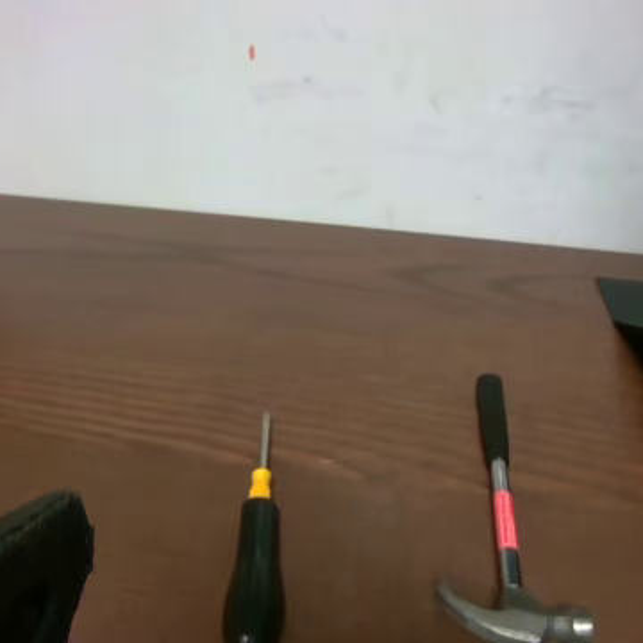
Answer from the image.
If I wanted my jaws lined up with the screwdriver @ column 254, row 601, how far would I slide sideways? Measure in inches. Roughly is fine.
Something like 2 inches to the left.
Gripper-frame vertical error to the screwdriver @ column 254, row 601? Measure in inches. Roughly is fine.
5 inches down.
